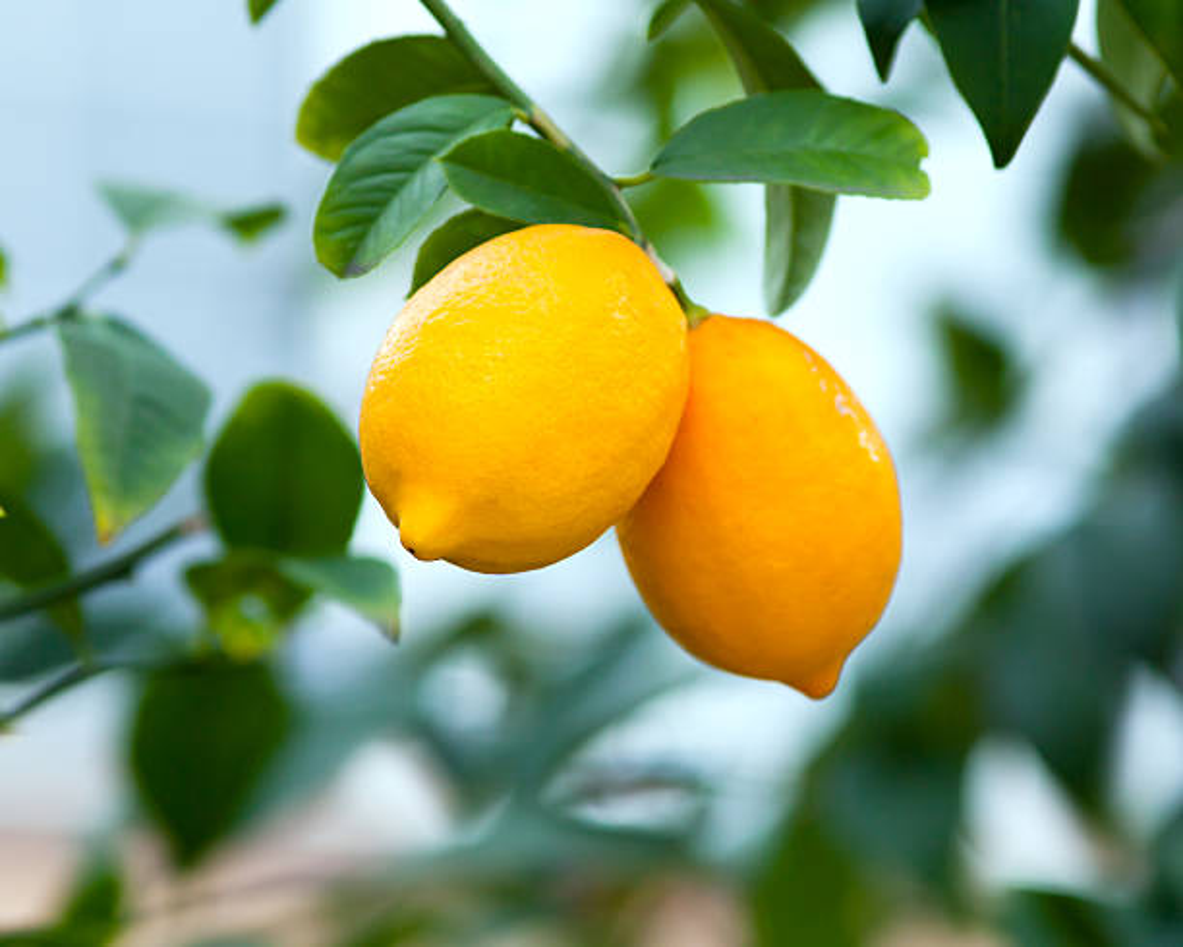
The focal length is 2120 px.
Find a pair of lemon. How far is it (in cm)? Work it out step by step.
Position in the image: (636, 449)
Opposite edges: (393, 325), (892, 580)
Apparent span = √((892 - 393)² + (580 - 325)²) = 560 px
True span ≈ 10.9 cm
Distance from the camera = focal length · true span / apparent span = 2120 · 10.9 / 560 = 41.3 cm
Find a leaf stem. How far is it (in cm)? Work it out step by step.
Position in the image: (1112, 86)
Opposite edges: (1069, 45), (1164, 130)
Apparent span = √((1164 - 1069)² + (130 - 45)²) = 127 px
True span ≈ 2.8 cm
Distance from the camera = focal length · true span / apparent span = 2120 · 2.8 / 127 = 46.7 cm
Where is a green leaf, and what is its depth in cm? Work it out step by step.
Position in the image: (801, 145)
Opposite edges: (669, 140), (926, 151)
Apparent span = √((926 - 669)² + (151 - 140)²) = 257 px
True span ≈ 5.0 cm
Distance from the camera = focal length · true span / apparent span = 2120 · 5.0 / 257 = 41.2 cm
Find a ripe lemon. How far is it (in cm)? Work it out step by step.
Position in the image: (768, 513)
Opposite edges: (752, 319), (776, 679)
Apparent span = √((776 - 752)² + (679 - 319)²) = 361 px
True span ≈ 7.4 cm
Distance from the camera = focal length · true span / apparent span = 2120 · 7.4 / 361 = 43.5 cm
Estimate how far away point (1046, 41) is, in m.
0.414
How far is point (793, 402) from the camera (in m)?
0.438
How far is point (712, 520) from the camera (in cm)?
43.1
